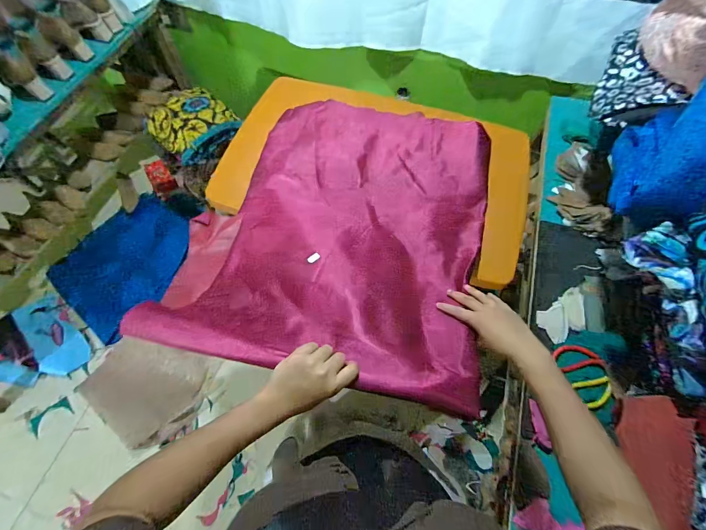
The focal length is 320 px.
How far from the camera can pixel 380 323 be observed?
0.51 metres

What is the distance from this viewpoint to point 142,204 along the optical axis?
5.074ft

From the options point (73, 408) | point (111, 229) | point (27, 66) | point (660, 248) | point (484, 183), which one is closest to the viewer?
point (660, 248)

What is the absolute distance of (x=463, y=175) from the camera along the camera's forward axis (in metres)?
0.79

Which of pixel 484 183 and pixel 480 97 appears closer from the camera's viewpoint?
pixel 484 183

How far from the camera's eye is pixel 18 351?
123.9 centimetres

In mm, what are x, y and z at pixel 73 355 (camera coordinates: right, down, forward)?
(-1113, 361, 1262)

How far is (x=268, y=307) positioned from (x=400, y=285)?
22.9 cm

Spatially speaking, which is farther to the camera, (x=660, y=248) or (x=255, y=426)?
(x=660, y=248)

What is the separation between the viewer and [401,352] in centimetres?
48.2

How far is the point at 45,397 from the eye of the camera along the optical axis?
1208 mm

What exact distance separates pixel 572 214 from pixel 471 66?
651 millimetres

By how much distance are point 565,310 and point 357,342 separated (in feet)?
1.81

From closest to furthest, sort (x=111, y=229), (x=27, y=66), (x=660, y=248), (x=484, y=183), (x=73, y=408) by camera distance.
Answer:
(x=660, y=248) → (x=484, y=183) → (x=27, y=66) → (x=73, y=408) → (x=111, y=229)

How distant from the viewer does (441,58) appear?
46.67 inches

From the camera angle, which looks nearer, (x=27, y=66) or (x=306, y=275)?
(x=306, y=275)

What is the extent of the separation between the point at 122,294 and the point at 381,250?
53.64 inches

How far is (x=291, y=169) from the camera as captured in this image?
78.2 centimetres

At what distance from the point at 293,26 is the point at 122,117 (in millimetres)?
1024

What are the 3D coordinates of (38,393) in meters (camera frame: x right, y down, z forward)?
(-1.205, 0.491, 1.211)

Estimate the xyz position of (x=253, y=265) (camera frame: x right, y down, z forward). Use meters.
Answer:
(-0.182, 0.001, 0.590)

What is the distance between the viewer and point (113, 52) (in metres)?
1.12

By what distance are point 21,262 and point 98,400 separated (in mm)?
620
